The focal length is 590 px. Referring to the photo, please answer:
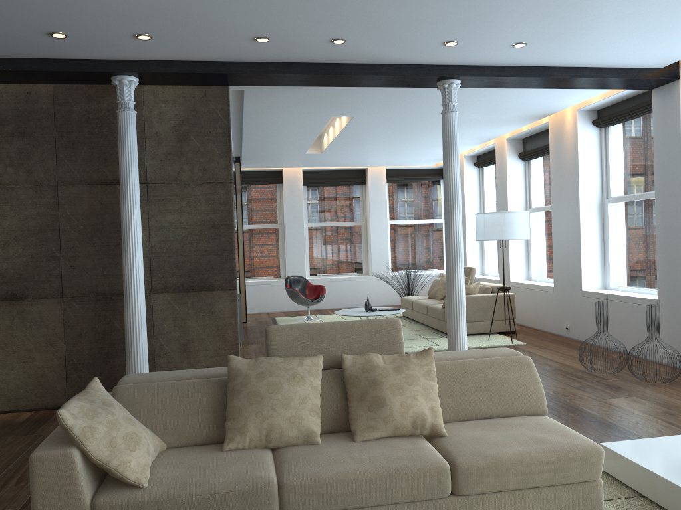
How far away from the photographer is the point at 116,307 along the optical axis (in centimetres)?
535

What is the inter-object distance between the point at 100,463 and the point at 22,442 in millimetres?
2409

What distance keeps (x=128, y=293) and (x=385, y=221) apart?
324 inches

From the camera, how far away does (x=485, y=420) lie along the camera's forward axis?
326cm

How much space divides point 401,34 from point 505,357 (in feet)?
8.56

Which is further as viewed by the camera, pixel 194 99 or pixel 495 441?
pixel 194 99

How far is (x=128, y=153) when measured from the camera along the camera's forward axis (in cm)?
507

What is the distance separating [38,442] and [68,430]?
233 cm

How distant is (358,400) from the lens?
3092 mm

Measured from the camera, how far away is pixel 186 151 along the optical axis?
544 centimetres

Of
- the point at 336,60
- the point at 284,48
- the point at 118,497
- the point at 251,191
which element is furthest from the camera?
the point at 251,191

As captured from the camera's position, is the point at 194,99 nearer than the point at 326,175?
Yes

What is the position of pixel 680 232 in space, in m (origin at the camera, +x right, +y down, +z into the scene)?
(3.39, -0.23, 5.88)

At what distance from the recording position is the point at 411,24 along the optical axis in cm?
436

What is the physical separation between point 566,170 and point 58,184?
614 cm

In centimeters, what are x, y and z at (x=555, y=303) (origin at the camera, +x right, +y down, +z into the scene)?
(302, 69, 828)

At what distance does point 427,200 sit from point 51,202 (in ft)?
30.3

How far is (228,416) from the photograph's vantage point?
297 cm

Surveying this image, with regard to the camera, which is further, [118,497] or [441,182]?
[441,182]

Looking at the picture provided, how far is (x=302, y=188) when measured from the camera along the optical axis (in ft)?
41.8

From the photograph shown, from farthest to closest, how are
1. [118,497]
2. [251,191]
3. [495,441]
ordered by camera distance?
[251,191] → [495,441] → [118,497]

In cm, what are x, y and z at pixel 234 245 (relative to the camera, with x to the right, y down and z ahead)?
(-99, -9, 552)

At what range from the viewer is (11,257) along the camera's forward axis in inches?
205
